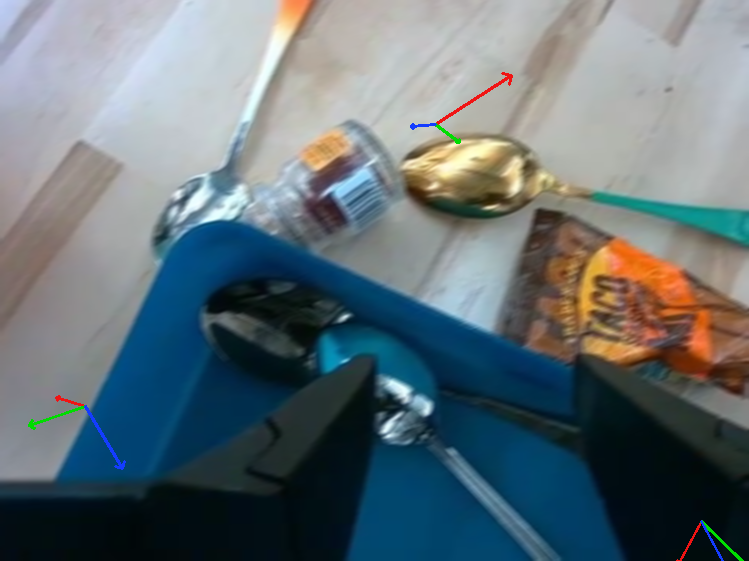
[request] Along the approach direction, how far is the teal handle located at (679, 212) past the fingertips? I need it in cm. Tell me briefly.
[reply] 15.2 cm more.
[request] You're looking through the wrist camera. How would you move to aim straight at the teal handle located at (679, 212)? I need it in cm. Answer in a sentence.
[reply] Go 11.2 cm right and 0.4 cm up.
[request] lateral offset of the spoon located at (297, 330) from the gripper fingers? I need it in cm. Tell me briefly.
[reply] Just about 6.1 cm left.
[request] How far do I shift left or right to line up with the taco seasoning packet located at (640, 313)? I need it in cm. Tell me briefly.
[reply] 8.4 cm right.
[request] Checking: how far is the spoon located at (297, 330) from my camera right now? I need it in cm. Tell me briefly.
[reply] Roughly 18.7 cm.
